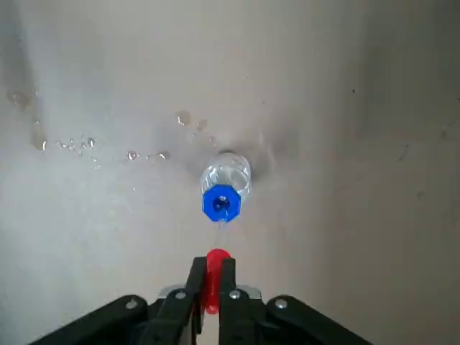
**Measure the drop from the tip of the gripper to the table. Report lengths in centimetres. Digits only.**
20.4

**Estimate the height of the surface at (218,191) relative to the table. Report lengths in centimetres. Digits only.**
10.5

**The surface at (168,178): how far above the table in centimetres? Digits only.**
0.0

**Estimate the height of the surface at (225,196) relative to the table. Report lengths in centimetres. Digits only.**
10.6

